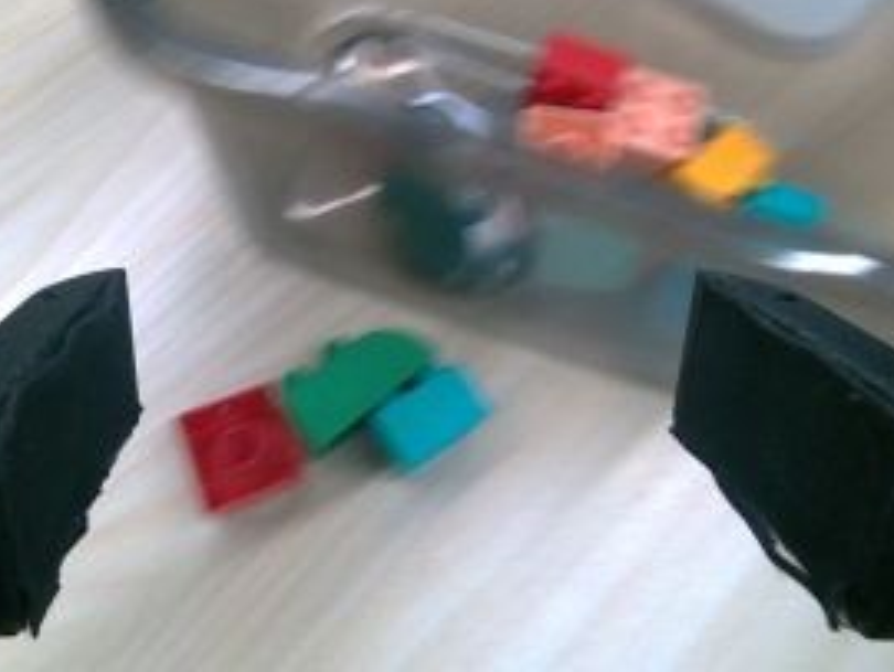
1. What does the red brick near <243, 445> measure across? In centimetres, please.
3.2
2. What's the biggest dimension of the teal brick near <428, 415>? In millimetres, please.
32
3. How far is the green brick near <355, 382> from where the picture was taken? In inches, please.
8.6
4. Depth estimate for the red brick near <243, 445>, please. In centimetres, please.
22.1
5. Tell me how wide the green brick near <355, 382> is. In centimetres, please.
2.4
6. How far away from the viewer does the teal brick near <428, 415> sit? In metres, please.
0.216
